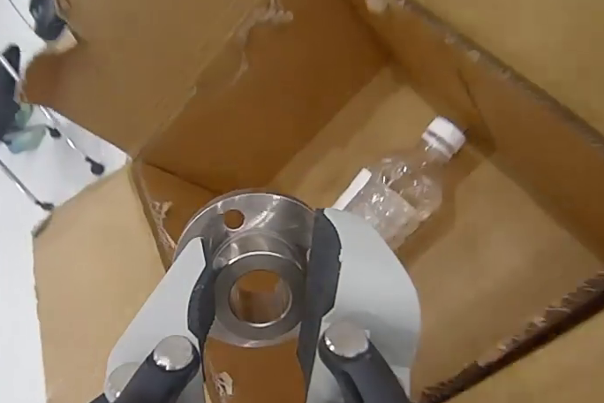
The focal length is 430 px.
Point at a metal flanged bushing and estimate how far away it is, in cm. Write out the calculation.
Position in the image: (254, 236)
Endpoints: (233, 344), (250, 191)
Size in pixels = √((250 - 233)² + (344 - 191)²) = 154 px
True size ≈ 4.7 cm
Distance = focal length · true size / size in pixels = 430 · 4.7 / 154 = 13.1 cm
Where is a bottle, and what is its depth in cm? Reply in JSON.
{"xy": [396, 194], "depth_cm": 36.1}
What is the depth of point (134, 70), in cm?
33.0
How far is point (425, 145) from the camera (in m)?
0.346
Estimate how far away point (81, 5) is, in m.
0.294
